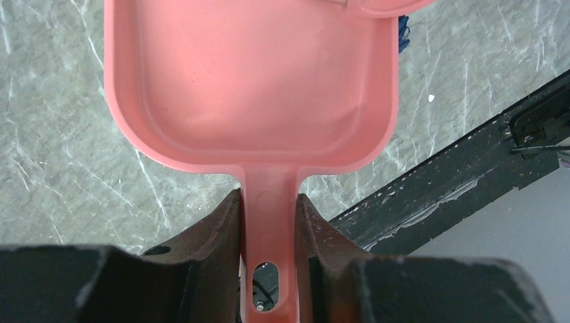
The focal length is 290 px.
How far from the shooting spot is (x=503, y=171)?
0.409 metres

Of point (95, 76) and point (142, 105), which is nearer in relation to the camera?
point (142, 105)

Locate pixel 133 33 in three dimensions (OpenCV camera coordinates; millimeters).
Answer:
(-73, -63, 139)

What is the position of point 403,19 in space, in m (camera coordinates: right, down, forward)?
(0.136, -0.164, 0.328)

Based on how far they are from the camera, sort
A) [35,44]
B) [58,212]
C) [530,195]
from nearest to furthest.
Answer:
[35,44], [58,212], [530,195]

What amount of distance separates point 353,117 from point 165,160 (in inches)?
4.05

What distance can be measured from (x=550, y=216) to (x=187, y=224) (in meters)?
0.546

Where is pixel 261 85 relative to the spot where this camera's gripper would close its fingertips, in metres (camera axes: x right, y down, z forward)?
(-0.007, -0.060, 0.010)

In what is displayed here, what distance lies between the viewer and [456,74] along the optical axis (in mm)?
358

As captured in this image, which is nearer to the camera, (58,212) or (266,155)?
(266,155)

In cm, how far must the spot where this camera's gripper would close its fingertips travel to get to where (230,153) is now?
3.1

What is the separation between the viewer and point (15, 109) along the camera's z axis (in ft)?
0.998

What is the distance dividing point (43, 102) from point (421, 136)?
44.3 cm

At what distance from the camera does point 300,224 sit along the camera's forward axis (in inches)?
4.10

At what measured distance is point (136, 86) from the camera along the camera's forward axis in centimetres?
13.9

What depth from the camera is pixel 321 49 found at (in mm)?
161

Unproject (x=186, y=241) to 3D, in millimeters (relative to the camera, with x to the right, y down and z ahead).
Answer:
(-28, 23, 83)

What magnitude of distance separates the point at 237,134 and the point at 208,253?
0.092 metres

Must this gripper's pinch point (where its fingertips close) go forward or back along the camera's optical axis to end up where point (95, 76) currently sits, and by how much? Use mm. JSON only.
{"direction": "forward", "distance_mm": 155}

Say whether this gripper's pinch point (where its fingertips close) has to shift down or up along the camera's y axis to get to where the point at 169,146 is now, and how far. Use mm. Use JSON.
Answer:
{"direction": "up", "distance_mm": 26}

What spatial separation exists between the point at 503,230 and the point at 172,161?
51.2cm

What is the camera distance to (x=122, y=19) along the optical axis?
130 mm

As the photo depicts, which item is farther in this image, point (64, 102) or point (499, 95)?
point (499, 95)

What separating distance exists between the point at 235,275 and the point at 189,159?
5.7 centimetres

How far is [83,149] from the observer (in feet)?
1.070

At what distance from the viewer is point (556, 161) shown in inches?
16.41

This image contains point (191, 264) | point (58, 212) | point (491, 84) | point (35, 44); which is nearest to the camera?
point (191, 264)
